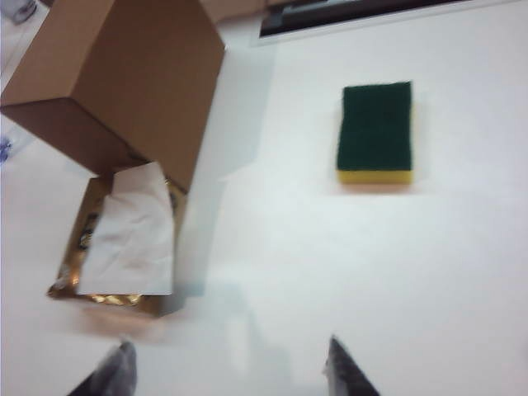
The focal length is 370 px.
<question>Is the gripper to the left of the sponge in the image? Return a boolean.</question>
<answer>True</answer>
